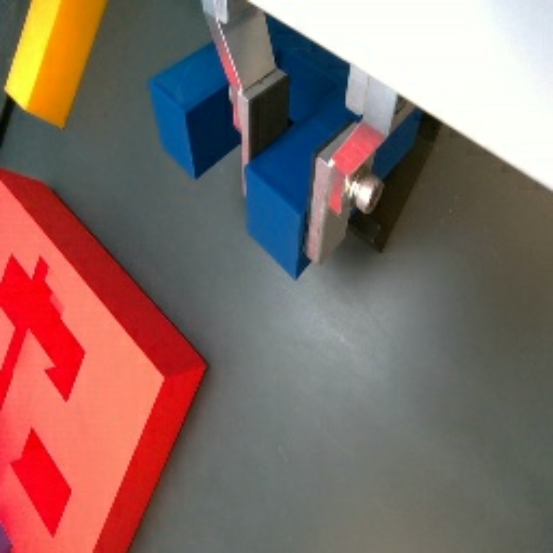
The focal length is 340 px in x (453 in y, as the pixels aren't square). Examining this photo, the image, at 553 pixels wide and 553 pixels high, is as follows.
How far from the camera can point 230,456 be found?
9.82 inches

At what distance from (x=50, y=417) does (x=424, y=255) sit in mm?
273

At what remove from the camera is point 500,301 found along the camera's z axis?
19.0 cm

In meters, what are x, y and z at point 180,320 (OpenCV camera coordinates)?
(-0.072, 0.025, 0.271)

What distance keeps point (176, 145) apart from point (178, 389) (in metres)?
0.12

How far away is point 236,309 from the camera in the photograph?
0.827 ft

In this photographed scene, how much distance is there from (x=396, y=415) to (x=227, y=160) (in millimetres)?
179

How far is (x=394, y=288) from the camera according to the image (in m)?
0.21

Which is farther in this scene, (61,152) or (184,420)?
(61,152)

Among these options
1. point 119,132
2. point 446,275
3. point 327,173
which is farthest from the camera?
point 119,132

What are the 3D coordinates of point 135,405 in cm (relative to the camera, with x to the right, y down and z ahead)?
(-8.7, 6.1, 21.7)

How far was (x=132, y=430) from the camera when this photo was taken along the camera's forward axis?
217 millimetres

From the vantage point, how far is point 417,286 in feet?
0.68

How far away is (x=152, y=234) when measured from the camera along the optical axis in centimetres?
28.4

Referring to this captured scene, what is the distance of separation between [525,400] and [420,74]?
180 millimetres

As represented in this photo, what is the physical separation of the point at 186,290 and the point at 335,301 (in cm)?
11.9

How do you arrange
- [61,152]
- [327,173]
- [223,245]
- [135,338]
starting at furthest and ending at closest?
[61,152]
[223,245]
[135,338]
[327,173]

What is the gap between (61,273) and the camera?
24.8cm

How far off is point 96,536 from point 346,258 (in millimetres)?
219

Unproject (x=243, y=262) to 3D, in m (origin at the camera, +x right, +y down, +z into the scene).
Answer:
(-0.020, -0.009, 0.252)

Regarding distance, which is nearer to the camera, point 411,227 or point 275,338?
point 411,227

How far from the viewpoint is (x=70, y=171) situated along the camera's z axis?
0.33 meters

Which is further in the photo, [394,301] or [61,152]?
[61,152]
